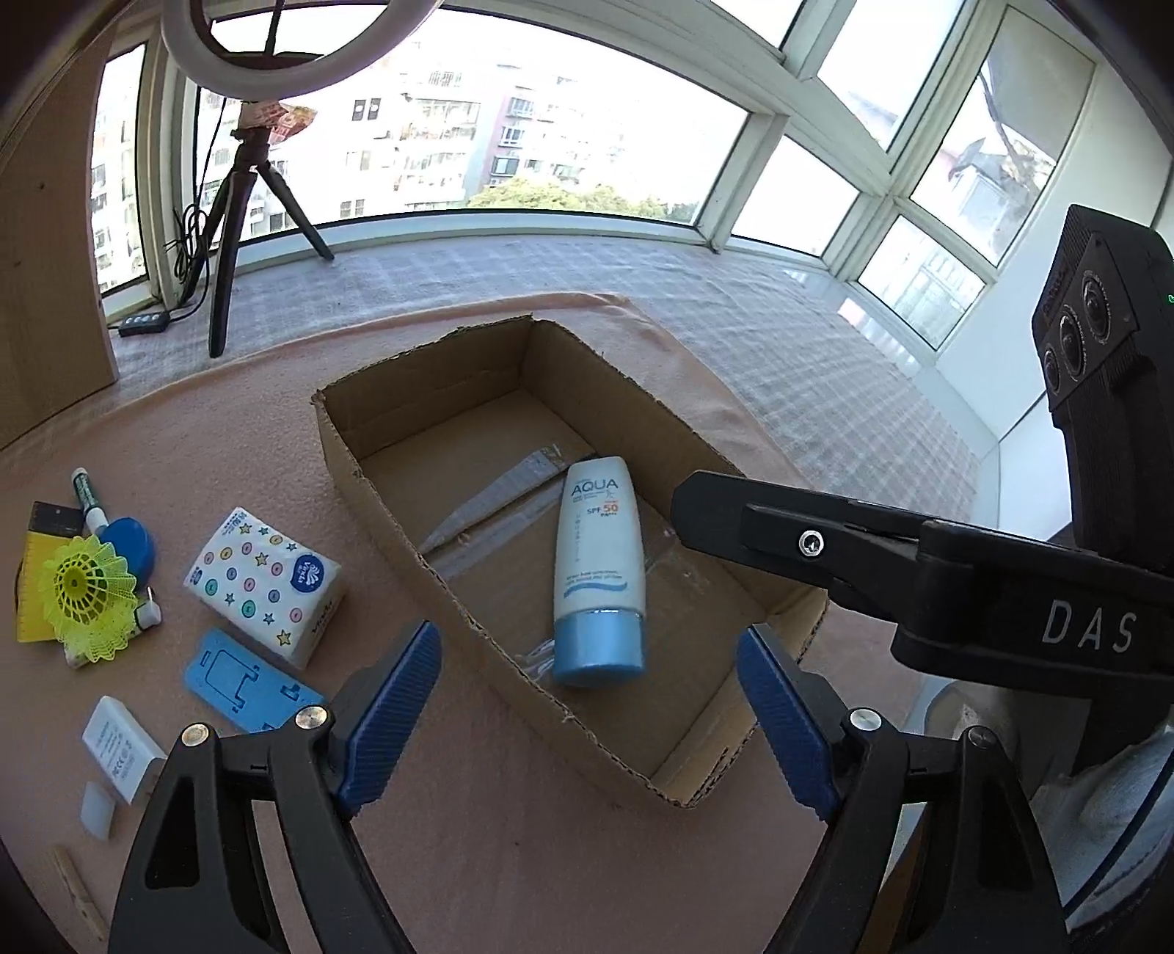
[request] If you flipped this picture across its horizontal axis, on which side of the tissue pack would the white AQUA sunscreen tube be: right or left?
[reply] Right
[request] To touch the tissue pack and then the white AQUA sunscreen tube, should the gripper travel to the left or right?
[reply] Right
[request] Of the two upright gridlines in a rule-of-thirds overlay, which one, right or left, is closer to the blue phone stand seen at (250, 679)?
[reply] Left
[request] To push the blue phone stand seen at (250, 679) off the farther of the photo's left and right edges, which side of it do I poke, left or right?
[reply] Left
